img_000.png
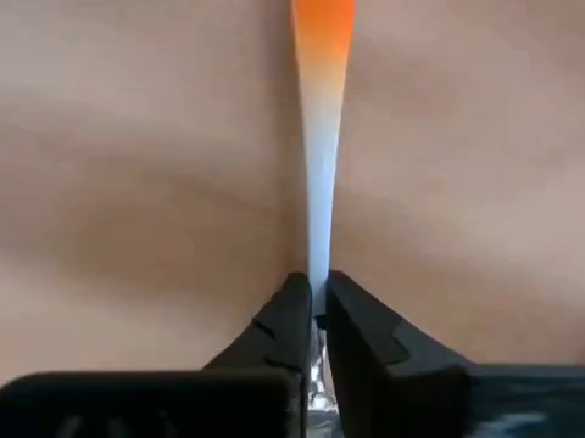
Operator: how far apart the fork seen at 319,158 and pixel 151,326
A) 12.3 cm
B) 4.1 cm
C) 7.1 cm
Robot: C)
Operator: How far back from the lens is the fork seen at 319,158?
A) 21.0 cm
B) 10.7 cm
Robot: B)
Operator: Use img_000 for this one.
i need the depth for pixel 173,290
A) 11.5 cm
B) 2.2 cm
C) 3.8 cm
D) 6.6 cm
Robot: A)
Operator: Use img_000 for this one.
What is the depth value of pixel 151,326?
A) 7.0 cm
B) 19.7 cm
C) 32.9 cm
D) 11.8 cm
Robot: D)
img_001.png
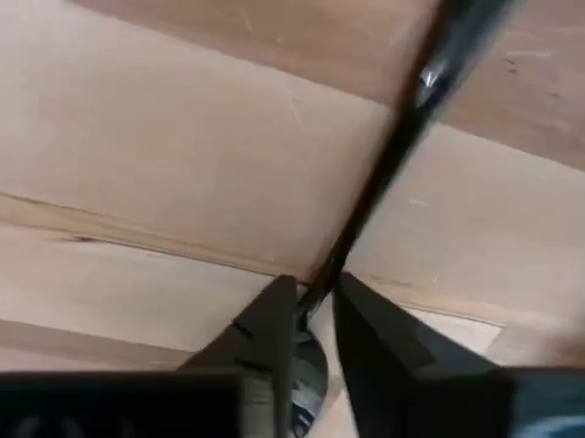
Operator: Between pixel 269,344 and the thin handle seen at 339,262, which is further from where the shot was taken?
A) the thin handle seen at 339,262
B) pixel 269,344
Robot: A)
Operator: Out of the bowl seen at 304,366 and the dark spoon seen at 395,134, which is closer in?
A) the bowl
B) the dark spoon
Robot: B)
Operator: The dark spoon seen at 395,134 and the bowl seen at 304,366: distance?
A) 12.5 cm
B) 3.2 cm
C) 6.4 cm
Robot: C)
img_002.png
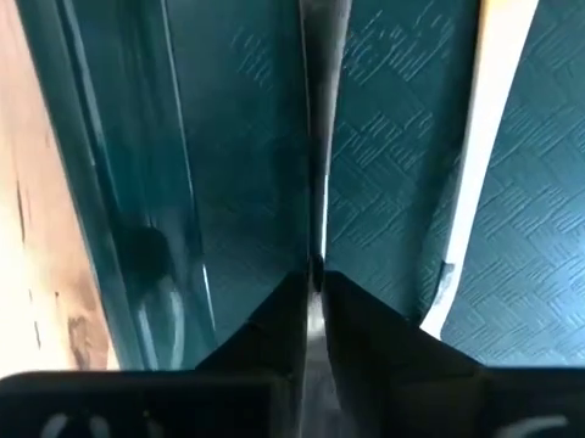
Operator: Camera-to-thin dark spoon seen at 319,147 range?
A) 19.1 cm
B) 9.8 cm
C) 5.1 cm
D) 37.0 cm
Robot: B)
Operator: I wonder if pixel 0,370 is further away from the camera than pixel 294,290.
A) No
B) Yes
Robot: B)
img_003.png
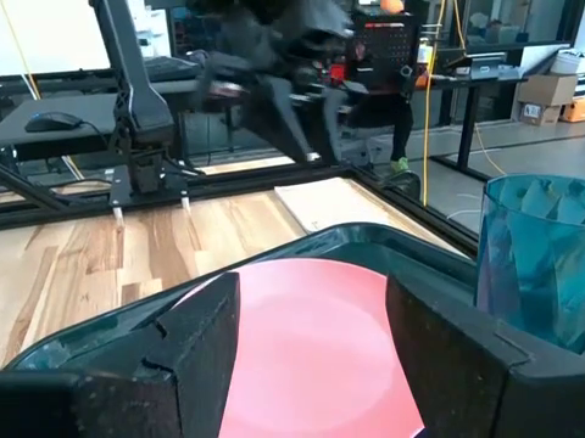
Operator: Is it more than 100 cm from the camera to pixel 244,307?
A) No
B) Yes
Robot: A)
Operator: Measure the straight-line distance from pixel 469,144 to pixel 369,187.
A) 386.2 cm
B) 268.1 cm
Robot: B)
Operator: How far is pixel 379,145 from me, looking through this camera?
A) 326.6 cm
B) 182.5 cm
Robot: A)
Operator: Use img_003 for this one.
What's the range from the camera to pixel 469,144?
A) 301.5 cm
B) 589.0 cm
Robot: A)
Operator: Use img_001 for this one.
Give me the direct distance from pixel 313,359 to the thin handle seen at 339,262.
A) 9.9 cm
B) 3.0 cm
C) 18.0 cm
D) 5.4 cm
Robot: B)
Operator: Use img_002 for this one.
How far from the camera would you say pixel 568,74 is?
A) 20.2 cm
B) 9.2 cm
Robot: B)
